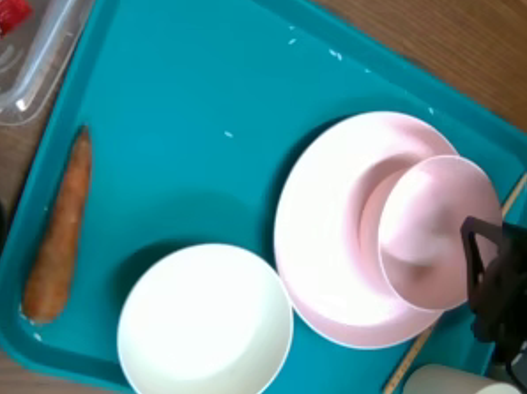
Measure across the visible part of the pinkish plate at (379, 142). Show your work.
Actual size ≈ 18.2 cm
Opposite edges: (351, 347), (371, 113)
Apparent size = √((371 − 351)² + (347 − 113)²) = 235 px
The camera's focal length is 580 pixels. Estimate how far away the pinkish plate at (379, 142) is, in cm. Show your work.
Depth = focal length × actual size ÷ apparent size = 580 × 18.2 ÷ 235 = 44.9 cm
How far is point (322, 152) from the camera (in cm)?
42.8
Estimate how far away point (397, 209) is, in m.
0.462
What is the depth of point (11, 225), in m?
0.350
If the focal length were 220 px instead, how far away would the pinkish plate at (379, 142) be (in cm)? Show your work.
Depth = focal length × actual size ÷ apparent size = 220 × 18.2 ÷ 235 = 17.0 cm
